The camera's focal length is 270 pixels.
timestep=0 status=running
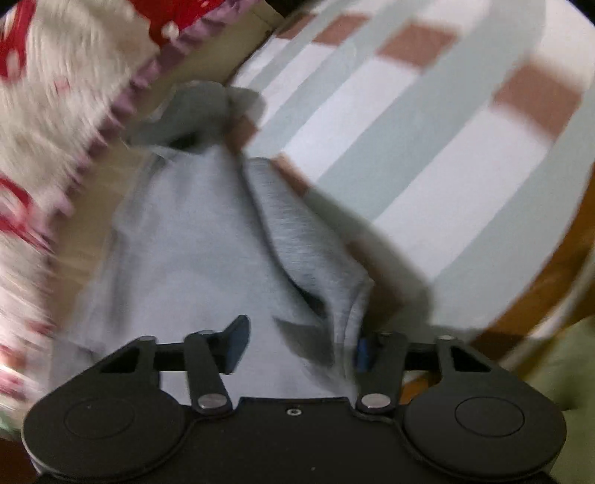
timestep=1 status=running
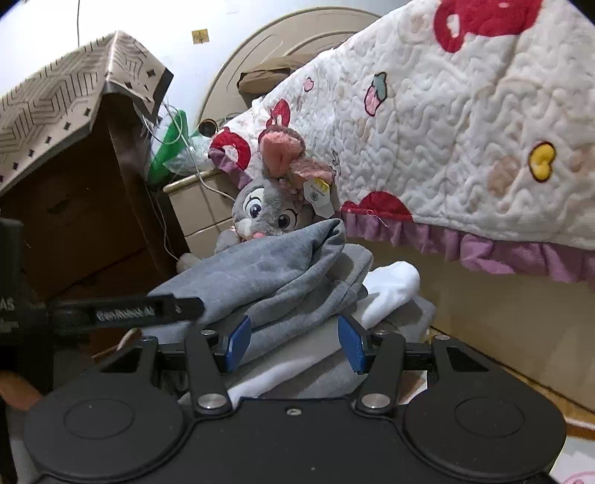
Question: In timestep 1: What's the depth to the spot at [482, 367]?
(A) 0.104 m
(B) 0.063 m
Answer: (B) 0.063 m

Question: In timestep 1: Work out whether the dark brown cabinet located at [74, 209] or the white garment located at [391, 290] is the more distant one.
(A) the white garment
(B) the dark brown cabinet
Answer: (B) the dark brown cabinet

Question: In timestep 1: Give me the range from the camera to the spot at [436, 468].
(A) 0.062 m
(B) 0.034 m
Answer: (B) 0.034 m

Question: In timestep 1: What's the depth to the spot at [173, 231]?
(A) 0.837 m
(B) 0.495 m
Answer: (A) 0.837 m

